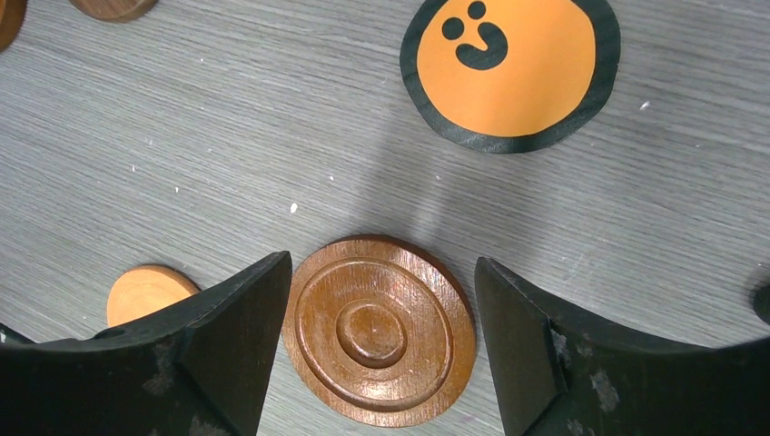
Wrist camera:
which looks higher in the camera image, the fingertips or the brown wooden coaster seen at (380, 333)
In the camera image, the fingertips appear higher than the brown wooden coaster seen at (380, 333).
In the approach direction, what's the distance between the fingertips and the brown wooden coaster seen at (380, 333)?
The fingertips would draw even with the brown wooden coaster seen at (380, 333) after a forward move of 0.5 centimeters.
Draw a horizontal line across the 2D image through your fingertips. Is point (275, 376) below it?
Yes.
